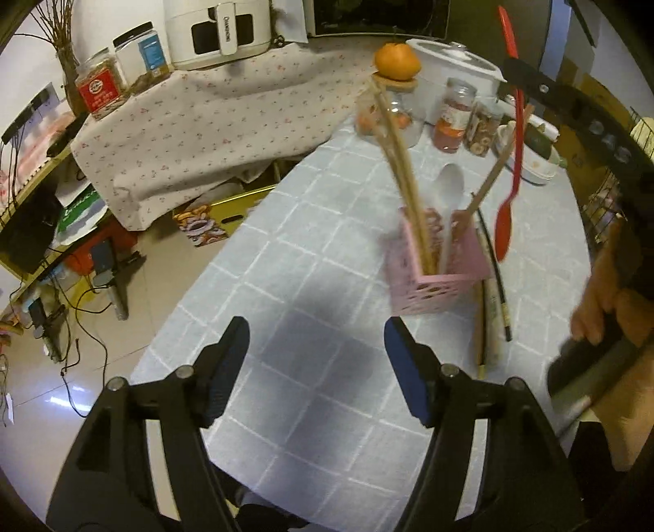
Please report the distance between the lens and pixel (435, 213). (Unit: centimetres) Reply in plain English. The estimated depth of pixel (435, 213) from the camera is 21.8 centimetres.
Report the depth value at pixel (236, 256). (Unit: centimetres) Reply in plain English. From the viewpoint of this photo, pixel (236, 256) is 31.3 centimetres away.
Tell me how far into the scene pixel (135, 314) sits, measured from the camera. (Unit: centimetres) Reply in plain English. The z-distance from the camera to pixel (135, 314) is 54.0 centimetres.
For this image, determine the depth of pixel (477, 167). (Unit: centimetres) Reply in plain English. The depth of pixel (477, 167) is 39.3 centimetres.
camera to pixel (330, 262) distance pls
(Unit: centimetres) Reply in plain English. From where the picture was taken, pixel (330, 262) is about 30.3 centimetres away.
